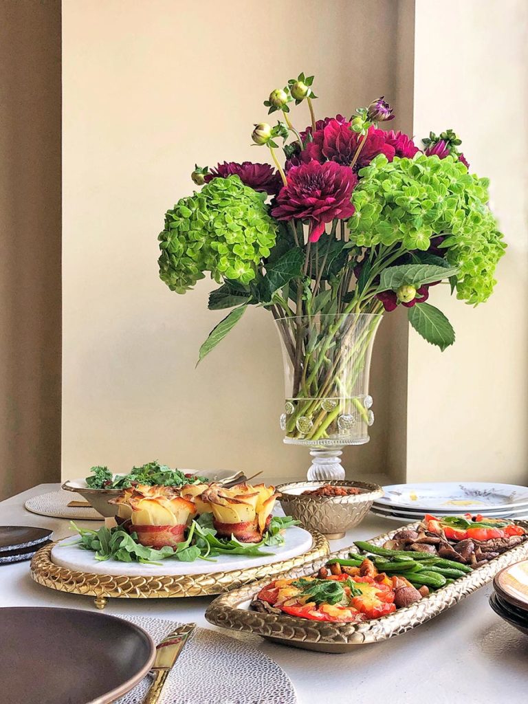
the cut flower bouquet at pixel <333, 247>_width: 54 cm
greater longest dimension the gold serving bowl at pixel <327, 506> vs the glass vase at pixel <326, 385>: the glass vase
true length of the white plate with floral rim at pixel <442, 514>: 24 cm
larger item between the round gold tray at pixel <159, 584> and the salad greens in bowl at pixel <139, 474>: the round gold tray
